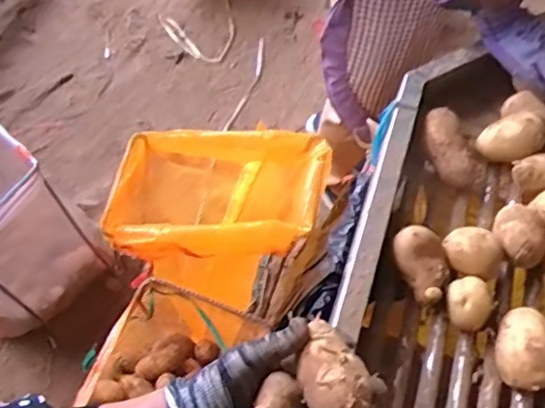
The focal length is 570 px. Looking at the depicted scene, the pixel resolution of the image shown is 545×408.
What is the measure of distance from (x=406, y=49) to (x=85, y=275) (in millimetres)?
761

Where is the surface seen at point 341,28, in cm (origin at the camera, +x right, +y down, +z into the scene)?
(11.1, -28.4, 92.9)

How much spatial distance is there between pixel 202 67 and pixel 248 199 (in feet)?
2.534

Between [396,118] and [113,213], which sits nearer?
[396,118]

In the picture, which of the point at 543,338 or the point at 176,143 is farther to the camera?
the point at 176,143

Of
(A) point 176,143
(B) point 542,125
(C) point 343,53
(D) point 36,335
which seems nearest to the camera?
(B) point 542,125

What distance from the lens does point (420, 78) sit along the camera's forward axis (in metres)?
0.726

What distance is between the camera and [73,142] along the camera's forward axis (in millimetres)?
1501

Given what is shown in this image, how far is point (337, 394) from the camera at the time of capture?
1.366 feet

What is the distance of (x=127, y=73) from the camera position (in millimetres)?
1666

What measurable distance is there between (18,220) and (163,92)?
0.644 metres

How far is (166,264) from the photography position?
0.939m

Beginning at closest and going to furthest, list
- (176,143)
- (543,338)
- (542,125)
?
1. (543,338)
2. (542,125)
3. (176,143)

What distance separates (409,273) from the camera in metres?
0.610

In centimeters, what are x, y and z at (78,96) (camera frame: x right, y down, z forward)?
(-54.0, -30.2, 155.9)

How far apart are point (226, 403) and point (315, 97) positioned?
130.3cm

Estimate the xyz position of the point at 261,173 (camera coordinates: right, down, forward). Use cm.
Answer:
(-2.0, -5.7, 106.1)

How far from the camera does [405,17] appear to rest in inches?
36.13

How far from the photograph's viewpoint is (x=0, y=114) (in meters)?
1.518

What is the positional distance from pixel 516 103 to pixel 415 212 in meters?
0.198

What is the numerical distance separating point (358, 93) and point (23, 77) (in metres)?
1.001

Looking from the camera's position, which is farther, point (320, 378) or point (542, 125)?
point (542, 125)

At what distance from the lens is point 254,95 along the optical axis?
1656 mm
